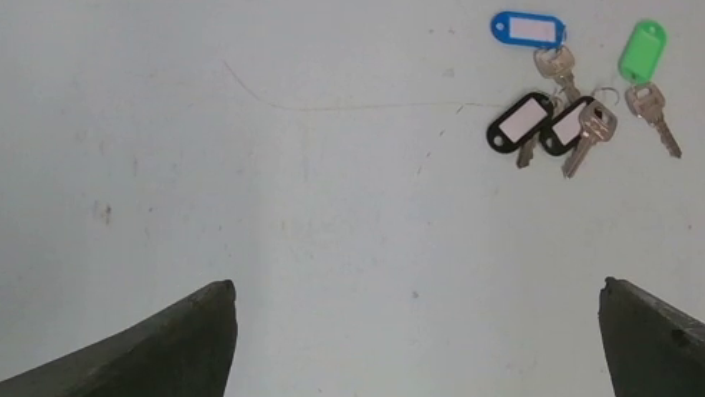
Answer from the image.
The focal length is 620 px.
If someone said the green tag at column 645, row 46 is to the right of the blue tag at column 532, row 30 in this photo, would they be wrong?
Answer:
no
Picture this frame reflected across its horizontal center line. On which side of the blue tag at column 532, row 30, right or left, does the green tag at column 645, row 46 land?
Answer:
right
